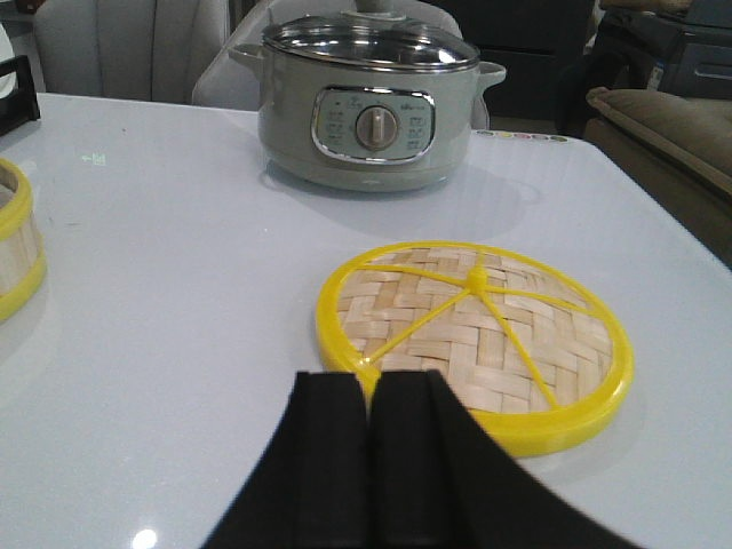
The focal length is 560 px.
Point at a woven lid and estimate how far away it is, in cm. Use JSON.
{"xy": [475, 334], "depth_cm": 35.9}
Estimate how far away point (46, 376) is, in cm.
34.3
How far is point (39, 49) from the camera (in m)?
1.336
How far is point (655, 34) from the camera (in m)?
1.773
